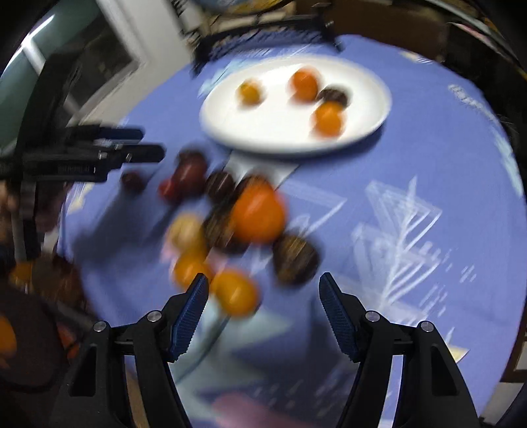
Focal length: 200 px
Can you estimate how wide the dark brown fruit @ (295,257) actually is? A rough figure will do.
4 centimetres.
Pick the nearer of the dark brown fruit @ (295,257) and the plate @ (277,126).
The dark brown fruit.
